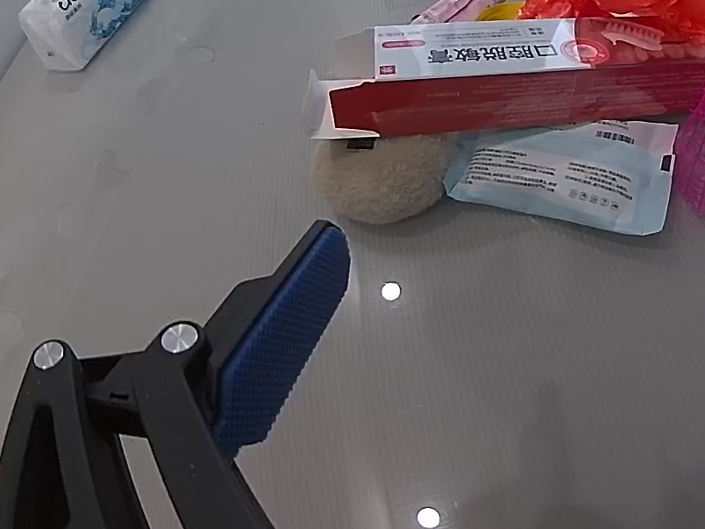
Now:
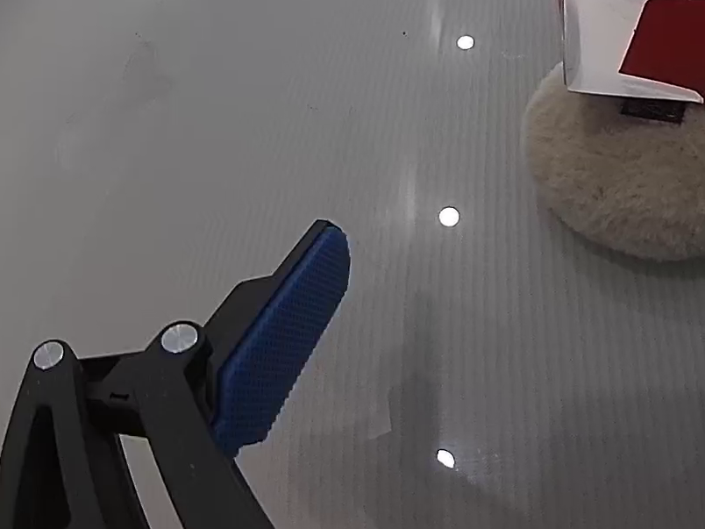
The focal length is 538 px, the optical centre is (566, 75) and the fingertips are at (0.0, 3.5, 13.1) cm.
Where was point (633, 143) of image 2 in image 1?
[351, 161]
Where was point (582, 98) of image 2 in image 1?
[327, 142]
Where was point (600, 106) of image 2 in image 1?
[337, 145]
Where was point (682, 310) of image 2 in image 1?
[409, 251]
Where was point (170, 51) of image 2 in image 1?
[123, 154]
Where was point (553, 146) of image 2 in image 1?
[320, 169]
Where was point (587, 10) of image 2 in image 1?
[328, 99]
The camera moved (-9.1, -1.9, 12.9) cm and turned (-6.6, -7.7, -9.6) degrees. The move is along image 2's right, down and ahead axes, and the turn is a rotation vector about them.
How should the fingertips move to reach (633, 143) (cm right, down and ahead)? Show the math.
Match in image 1: (351, 161)
Lens distortion: too large to triangulate
Depth by eye ~ 13.1 cm
Right of the camera = (x - centre x) * depth / focal length = (633 - 566) * 13.1 / 538 = 1.6 cm
Down from the camera = (y - centre y) * depth / focal length = (143 - 75) * 13.1 / 538 = 1.7 cm
Offset = (right, down, depth) - fingertips = (1.6, 1.7, 13.1) - (0.0, 3.5, 13.1) = (1.6, -1.8, 0.0) cm
Would the fingertips close on that exact spot? maybe
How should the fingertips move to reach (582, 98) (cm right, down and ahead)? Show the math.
Match in image 1: (327, 142)
Lens distortion: too large to triangulate
Depth by eye ~ 14.0 cm
Right of the camera = (x - centre x) * depth / focal length = (582 - 566) * 14.0 / 538 = 0.4 cm
Down from the camera = (y - centre y) * depth / focal length = (98 - 75) * 14.0 / 538 = 0.6 cm
Offset = (right, down, depth) - fingertips = (0.4, 0.6, 14.0) - (0.0, 3.5, 13.1) = (0.4, -2.9, 0.9) cm
Would the fingertips close on that exact spot? no
